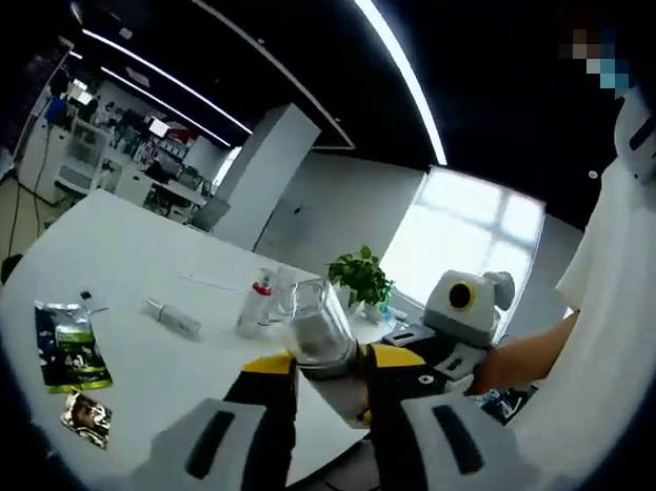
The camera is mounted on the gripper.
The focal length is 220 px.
Find the depth of the spot at pixel column 445, row 142. (Unit: metres) A rough figure will do.

2.4 metres

How far is the spot at pixel column 369, row 325 from the spot at pixel column 269, row 151 in metres? A rough figure will do.

2.7 metres

how far away is the spot at pixel column 445, row 142 from the spot at pixel column 375, row 224
(Unit: metres) A rough figure will do.

1.5 metres

farther from camera: the spot at pixel column 269, row 151 or the spot at pixel column 189, row 148?

the spot at pixel column 189, row 148

